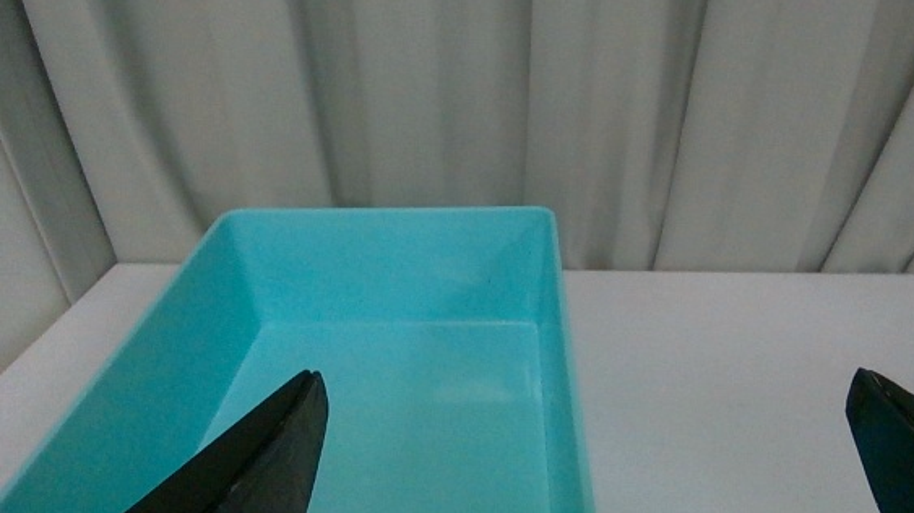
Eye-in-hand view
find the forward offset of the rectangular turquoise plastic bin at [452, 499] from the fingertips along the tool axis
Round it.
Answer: 7 inches
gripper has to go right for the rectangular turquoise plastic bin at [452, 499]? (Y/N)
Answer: N
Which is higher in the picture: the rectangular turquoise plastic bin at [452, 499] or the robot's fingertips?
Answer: The robot's fingertips
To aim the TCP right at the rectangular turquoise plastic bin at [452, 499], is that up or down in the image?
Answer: Down
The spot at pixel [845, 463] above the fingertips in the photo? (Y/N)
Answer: N
